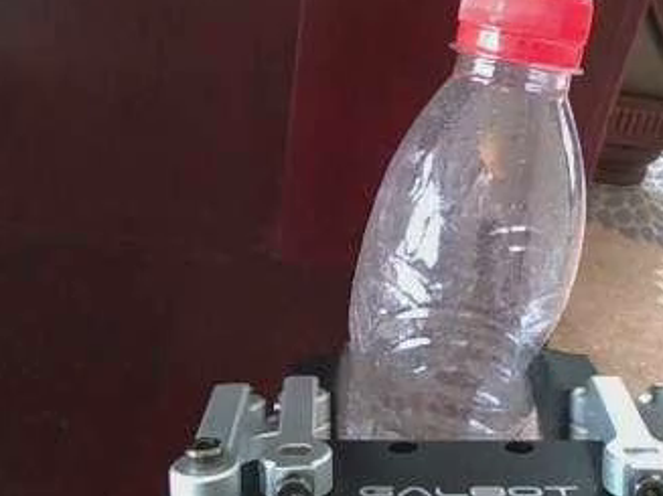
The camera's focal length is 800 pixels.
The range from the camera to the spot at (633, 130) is 115.5 centimetres.
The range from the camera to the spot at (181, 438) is 68.5 centimetres.
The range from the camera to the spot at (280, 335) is 79.8 centimetres.
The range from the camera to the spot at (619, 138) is 116.2 centimetres.
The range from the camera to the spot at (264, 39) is 75.8 centimetres.
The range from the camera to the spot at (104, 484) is 64.3 centimetres.
